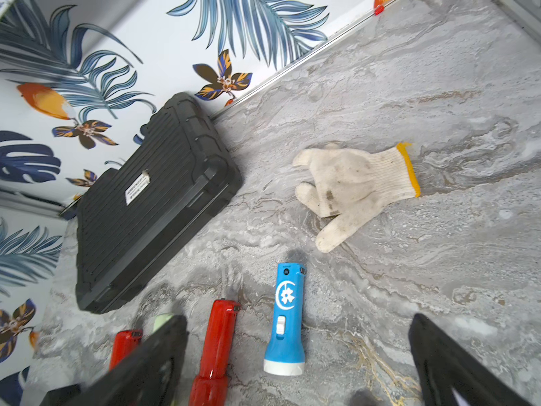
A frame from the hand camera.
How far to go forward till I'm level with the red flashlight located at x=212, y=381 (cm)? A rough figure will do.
10 cm

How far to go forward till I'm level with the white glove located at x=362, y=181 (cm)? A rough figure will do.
22 cm

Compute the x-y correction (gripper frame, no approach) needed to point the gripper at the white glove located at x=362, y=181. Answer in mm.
83 mm to the right, 30 mm down

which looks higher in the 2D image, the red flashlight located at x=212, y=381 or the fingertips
the fingertips

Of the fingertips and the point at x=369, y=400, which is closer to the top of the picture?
the fingertips

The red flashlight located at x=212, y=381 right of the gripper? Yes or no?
no

